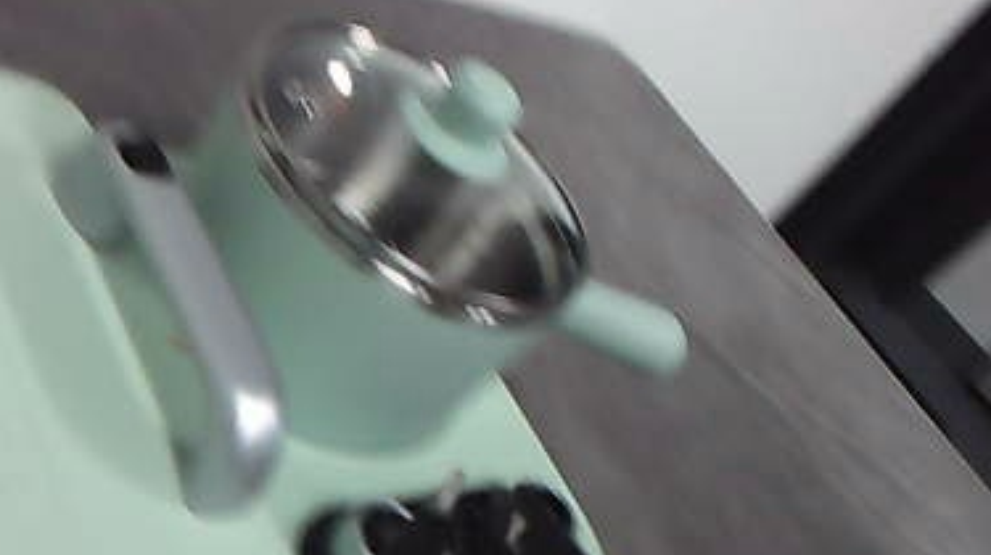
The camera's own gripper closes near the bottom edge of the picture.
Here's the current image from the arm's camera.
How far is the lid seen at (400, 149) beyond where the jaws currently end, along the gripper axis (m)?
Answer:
0.327
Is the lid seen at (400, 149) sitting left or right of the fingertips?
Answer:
left
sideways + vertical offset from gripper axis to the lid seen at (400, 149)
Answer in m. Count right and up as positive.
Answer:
-0.032, -0.054
